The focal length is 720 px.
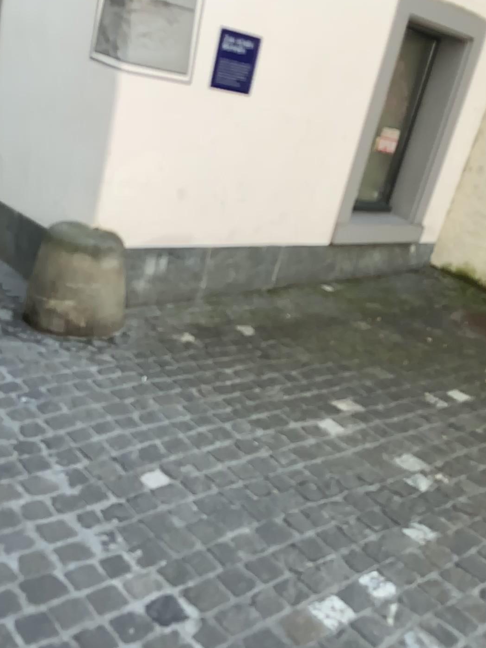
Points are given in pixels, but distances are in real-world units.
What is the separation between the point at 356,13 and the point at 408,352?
6.30 feet

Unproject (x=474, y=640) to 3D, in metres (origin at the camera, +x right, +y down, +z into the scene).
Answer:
(0.63, 0.86, 1.94)

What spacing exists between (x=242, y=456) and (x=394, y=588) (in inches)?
30.4

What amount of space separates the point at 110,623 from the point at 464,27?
177 inches

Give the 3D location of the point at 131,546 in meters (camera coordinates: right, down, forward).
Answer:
(-0.32, 0.65, 2.09)

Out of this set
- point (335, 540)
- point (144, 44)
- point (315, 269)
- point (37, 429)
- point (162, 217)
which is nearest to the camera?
point (335, 540)

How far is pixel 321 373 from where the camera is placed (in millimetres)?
3516

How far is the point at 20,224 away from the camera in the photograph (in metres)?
4.27

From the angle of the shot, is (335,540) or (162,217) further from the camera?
(162,217)

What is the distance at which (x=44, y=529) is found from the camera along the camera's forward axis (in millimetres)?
2091

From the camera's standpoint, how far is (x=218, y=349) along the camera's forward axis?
11.7 ft

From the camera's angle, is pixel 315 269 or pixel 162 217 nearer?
pixel 162 217

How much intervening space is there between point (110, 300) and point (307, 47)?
1761 millimetres

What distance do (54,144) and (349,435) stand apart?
218 centimetres

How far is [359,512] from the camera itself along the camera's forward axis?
2436mm

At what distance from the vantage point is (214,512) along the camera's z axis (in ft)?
7.58

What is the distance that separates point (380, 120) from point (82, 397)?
9.63ft

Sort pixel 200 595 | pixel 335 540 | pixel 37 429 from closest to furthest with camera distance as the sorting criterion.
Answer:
1. pixel 200 595
2. pixel 335 540
3. pixel 37 429

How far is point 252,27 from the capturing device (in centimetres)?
362

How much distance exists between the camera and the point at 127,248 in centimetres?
359

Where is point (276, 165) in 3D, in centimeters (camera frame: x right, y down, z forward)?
(19, -90, 415)

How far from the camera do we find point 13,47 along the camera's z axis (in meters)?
4.24
